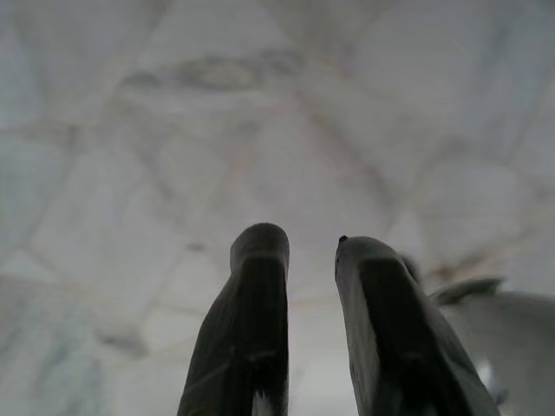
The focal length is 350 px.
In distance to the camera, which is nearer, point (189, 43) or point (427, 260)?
point (427, 260)

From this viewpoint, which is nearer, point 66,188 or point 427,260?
point 427,260

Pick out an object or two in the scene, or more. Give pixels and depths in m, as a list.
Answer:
- pale marble floor [173,131]: 0.765 m

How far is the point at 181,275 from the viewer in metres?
0.70

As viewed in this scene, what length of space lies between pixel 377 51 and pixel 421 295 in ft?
2.56

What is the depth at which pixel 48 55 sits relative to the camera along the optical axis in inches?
32.99

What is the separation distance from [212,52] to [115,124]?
27.0 cm

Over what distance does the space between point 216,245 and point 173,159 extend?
0.21 metres

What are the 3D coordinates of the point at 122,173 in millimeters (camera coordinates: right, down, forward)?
(-344, -72, 773)

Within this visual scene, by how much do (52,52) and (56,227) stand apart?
42.1 centimetres

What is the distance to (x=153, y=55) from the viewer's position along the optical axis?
0.80m

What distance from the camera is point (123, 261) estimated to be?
74.6cm

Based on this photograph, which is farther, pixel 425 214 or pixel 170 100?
pixel 170 100

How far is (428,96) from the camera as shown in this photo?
715 millimetres

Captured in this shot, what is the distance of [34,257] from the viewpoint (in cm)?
79.1

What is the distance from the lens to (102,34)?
82.1cm

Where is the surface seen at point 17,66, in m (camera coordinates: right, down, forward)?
(-0.632, -0.340, 0.850)

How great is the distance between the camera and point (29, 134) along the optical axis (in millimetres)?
825
